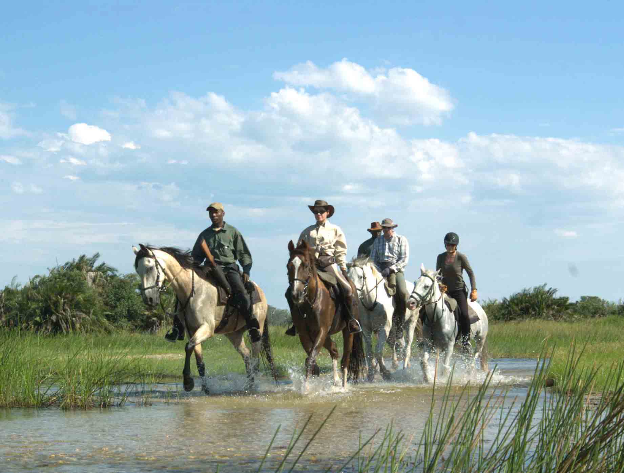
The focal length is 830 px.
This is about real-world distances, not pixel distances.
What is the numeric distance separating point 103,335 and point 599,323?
18664 mm

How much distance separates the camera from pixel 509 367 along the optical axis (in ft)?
64.0

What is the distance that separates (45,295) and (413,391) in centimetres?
1522

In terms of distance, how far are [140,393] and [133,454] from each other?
4963 mm

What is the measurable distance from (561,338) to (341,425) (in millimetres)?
17674

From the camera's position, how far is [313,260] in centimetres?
1212

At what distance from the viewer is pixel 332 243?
42.7 ft

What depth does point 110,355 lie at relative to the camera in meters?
11.6

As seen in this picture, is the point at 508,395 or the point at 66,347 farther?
the point at 66,347

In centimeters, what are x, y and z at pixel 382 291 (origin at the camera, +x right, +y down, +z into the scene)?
(130, 101, 1518)

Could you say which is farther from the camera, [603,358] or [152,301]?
[603,358]

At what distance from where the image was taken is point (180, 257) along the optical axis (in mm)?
13016

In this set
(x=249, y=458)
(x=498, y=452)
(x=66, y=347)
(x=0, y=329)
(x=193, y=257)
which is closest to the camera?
(x=498, y=452)

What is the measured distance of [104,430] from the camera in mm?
8359

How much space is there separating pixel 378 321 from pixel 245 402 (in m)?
4.30

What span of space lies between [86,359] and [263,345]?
4.30m

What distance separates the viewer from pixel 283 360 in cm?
1908

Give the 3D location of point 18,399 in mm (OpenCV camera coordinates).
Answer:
(-3617, 2003, 10164)

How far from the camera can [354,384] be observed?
1424 cm

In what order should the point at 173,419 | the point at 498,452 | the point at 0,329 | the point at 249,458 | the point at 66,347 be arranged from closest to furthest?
1. the point at 498,452
2. the point at 249,458
3. the point at 173,419
4. the point at 0,329
5. the point at 66,347

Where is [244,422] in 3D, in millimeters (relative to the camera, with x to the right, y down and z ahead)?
(-741, 2041, 9055)

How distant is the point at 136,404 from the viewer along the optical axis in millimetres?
10797

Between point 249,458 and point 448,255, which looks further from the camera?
point 448,255
